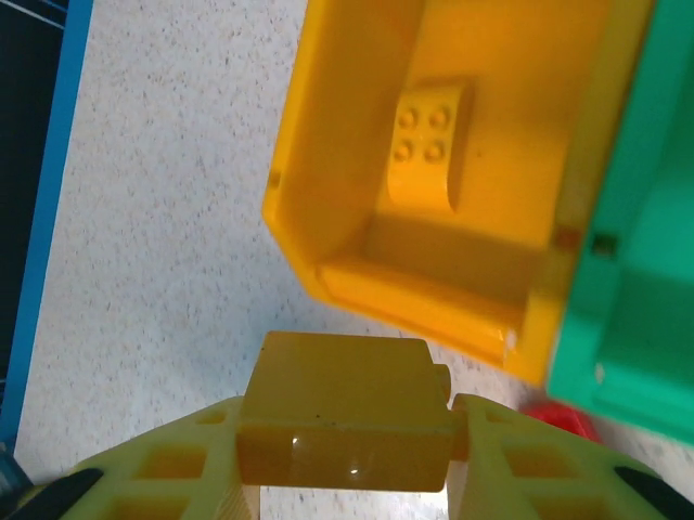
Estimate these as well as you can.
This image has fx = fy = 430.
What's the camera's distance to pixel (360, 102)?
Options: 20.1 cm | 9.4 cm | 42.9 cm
20.1 cm

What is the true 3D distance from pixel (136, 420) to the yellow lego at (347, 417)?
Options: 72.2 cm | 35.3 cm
35.3 cm

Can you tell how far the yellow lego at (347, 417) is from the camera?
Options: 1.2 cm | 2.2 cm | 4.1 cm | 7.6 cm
7.6 cm

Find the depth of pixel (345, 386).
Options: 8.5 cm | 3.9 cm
8.5 cm

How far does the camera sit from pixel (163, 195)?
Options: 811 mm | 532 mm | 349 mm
349 mm

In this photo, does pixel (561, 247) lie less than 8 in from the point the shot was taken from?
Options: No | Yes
Yes

